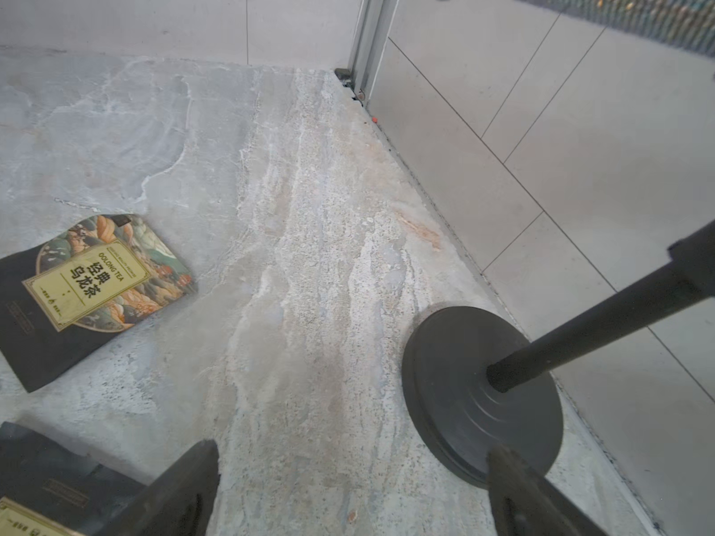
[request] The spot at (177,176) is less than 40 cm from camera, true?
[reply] yes
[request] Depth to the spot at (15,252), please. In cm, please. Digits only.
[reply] 17.8
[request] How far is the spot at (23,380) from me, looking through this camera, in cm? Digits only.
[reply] 14.2
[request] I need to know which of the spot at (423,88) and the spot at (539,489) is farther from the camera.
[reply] spot at (423,88)
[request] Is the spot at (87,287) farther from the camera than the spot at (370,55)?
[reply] no
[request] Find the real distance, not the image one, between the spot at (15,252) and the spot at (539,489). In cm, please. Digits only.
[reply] 27.9
